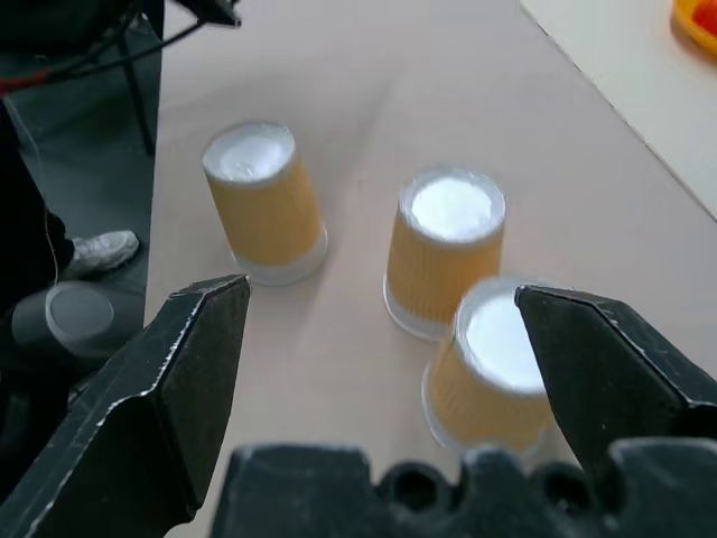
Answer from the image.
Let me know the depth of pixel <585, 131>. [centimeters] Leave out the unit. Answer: 38.9
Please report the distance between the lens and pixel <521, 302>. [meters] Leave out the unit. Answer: 0.104
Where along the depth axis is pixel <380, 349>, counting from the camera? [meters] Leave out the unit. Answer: 0.277
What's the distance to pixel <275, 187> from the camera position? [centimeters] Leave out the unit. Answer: 25.0
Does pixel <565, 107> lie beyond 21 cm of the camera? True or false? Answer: true
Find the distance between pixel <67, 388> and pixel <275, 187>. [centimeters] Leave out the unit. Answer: 33.7
